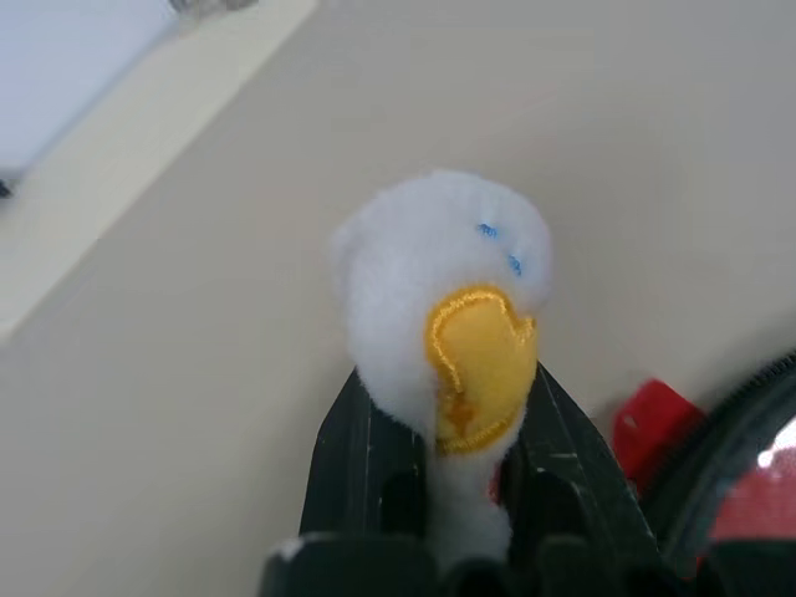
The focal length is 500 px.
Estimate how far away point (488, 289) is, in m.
0.065
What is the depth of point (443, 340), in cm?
6.2
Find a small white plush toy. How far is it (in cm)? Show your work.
Location: (443, 260)
Endpoints: (363, 382), (536, 355)
Size in the image = √((536 − 363)² + (382 − 355)²) = 175 px
True size ≈ 2.4 cm
Depth = focal length × true size ÷ size in the image = 500 × 2.4 ÷ 175 = 6.9 cm
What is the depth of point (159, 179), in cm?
34.1
